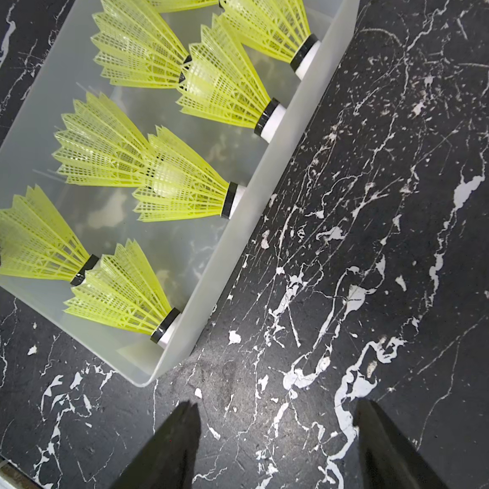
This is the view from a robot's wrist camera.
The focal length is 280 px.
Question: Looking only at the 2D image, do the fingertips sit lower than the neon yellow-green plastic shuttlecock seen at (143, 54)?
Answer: Yes.

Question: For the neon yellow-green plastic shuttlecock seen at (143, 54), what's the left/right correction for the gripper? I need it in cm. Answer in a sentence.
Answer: The side-to-side move that centers the gripper on the neon yellow-green plastic shuttlecock seen at (143, 54) is 9.7 centimetres left.

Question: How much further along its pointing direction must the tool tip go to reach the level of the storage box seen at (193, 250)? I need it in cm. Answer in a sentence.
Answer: The gripper's remaining advance to be level with the storage box seen at (193, 250) is 14.5 centimetres.

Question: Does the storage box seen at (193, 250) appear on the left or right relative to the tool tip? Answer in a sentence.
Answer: In this image, the storage box seen at (193, 250) sits on the gripper's left.

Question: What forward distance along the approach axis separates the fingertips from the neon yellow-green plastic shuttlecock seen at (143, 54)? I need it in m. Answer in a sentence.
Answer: The fingertips would draw even with the neon yellow-green plastic shuttlecock seen at (143, 54) after a forward move of 0.174 metres.

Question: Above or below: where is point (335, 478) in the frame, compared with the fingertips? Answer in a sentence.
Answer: Point (335, 478) appears below the fingertips in the frame.

